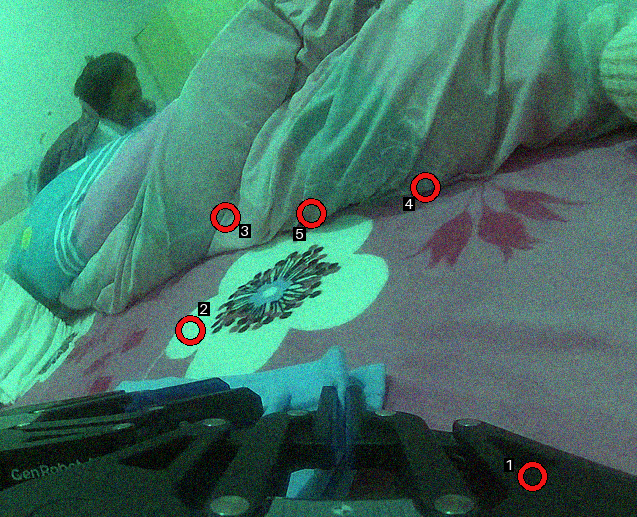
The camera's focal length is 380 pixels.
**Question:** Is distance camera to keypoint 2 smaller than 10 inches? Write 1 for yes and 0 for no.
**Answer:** 0

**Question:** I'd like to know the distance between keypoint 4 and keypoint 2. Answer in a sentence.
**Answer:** From keypoint 4 to keypoint 2 it is 10.7 inches.

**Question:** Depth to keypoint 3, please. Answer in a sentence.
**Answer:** The distance from the camera to keypoint 3 is 20.4 inches.

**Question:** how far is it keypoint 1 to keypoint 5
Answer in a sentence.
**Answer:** Measured in 3D, the distance from keypoint 1 to keypoint 5 is 14.7 inches.

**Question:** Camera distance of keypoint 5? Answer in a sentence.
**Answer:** In this image, the depth of keypoint 5 is roughly 16.3 inches.

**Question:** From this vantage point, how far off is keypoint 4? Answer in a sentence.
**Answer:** The depth of keypoint 4 is 14.2 inches.

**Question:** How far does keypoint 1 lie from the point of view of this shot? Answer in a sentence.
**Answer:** From the viewpoint of this photo, keypoint 1 is 2.1 inches away.

